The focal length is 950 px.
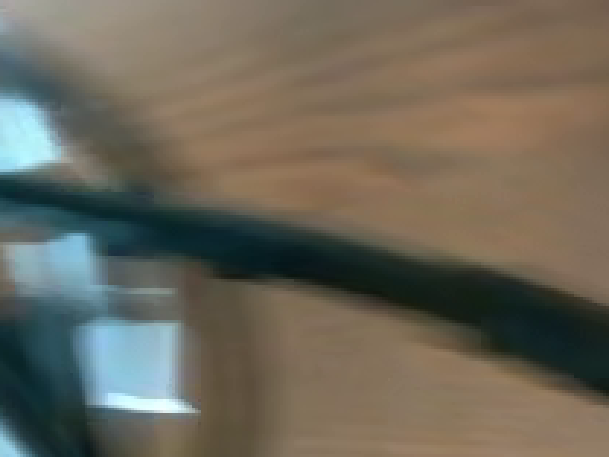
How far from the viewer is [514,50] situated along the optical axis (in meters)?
0.261

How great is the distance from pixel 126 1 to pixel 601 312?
28.7 cm

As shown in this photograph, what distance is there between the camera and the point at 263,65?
1.146 feet

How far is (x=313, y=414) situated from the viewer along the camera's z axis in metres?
0.301

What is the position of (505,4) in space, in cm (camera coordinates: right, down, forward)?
(5.2, -5.8, 26.6)

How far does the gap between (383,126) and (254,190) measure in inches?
2.54

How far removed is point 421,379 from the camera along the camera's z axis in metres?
0.268

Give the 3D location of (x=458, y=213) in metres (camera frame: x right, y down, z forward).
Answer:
(0.041, -0.003, 0.267)

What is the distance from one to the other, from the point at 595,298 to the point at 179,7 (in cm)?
23.4

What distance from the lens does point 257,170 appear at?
34.2 centimetres

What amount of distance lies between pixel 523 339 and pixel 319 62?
125 millimetres

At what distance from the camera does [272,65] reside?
345 mm

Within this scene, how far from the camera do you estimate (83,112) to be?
0.463 m

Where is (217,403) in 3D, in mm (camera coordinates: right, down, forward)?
(-32, 64, 342)

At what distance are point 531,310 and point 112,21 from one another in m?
0.277

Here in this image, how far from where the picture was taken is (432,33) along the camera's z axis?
0.934 feet

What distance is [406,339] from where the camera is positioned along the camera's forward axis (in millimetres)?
274
